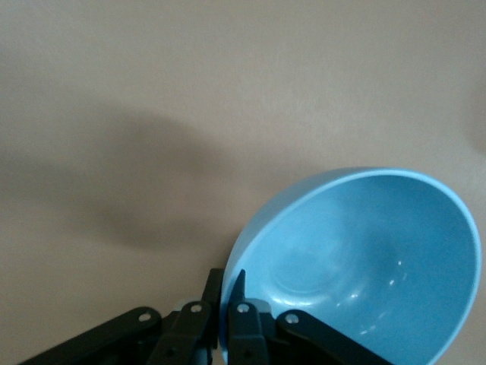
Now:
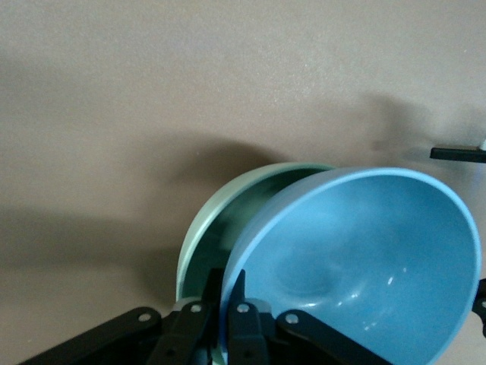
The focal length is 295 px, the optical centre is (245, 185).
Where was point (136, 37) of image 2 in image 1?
[233, 182]
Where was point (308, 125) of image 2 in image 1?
hidden
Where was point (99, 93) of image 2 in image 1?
[212, 207]
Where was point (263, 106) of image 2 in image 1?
hidden
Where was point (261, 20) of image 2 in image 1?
[292, 171]
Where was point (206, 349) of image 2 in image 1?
on the gripper
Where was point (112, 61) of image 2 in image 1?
[220, 193]
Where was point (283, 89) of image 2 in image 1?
hidden
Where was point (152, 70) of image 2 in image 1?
[238, 196]
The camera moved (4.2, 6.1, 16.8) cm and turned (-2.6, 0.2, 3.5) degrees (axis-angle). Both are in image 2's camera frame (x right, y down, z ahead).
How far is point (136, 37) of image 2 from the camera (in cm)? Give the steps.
Same point in image 1: (233, 182)
Lens distortion: small
Corrected for the turn = (233, 182) rotated by (2.6, -0.2, -3.5) degrees = (231, 169)
Disparity in y = 169 - 37 = 132 px
Pixels from centre = 169 - 185 = -16 px
Depth = (focal length × move down - pixels from centre × move ahead) / disparity = (295 × 6.1 - (-16) × 16.8) / 132 = (1799.5 - (-268.8)) / 132 = 2068.3 / 132 = 15.7 cm
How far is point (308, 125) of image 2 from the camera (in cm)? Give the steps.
Same point in image 1: hidden, so can't triangulate
Depth ≈ 19.9 cm
